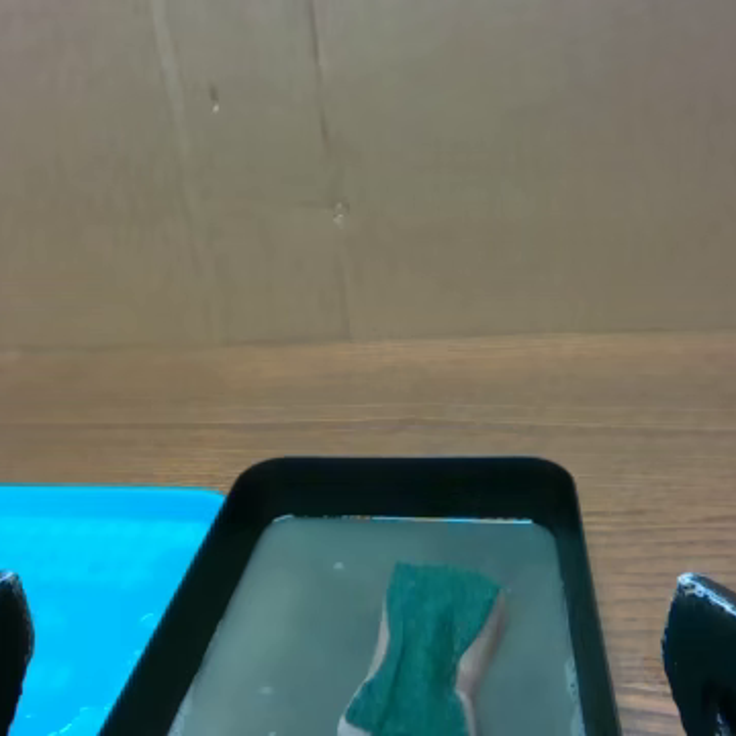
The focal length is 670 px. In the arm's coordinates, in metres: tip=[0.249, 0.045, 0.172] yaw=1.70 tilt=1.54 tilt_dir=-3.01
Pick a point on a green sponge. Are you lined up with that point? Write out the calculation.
Green sponge: pixel (438, 634)
Spot straight below the gripper: below the image
Offset right in the image: about 0.021 m
Offset up in the image: about 0.135 m
Image right, in the arm's axes = (cos(yaw), sin(yaw)) = (cos(1.70), sin(1.70)) = (-0.129, 0.992)
Image up, in the arm's axes = (-sin(yaw), cos(yaw)) = (-0.992, -0.129)
Move = offset right * image right + offset up * image up = 0.021 * (-0.129, 0.992) + 0.135 * (-0.992, -0.129) = (-0.137, 0.003) m
New position = tip + move = (0.249, 0.045) + (-0.137, 0.003) = (0.112, 0.048) m
Distance to move = sqrt((-0.137)^2 + 0.003^2) = 0.137 m
Lined up (within 0.02 m)? 0.137 >= 0.02, so no
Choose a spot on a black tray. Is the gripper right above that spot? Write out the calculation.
Black tray: pixel (293, 487)
Spot straight below the gripper: below the image
Offset right in the image: about -0.052 m
Offset up in the image: about 0.258 m
Image right, in the arm's axes = (cos(yaw), sin(yaw)) = (cos(1.70), sin(1.70)) = (-0.129, 0.992)
Image up, in the arm's axes = (-sin(yaw), cos(yaw)) = (-0.992, -0.129)
Move = offset right * image right + offset up * image up = -0.052 * (-0.129, 0.992) + 0.258 * (-0.992, -0.129) = (-0.249, -0.085) m
New position = tip + move = (0.249, 0.045) + (-0.249, -0.085) = (0.000, -0.040) m
Distance to move = sqrt((-0.249)^2 + (-0.085)^2) = 0.263 m
Lined up (within 0.02 m)? 0.263 >= 0.02, so no
